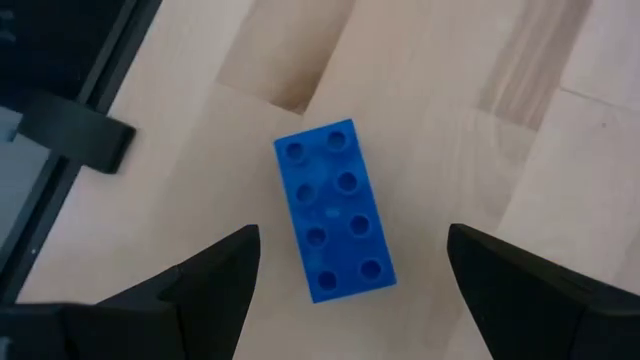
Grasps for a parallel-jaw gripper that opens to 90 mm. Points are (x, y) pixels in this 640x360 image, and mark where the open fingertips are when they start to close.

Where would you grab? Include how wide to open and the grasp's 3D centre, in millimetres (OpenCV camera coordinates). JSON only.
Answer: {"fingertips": [[276, 225], [399, 193]], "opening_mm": 56, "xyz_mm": [6, 12, 141]}

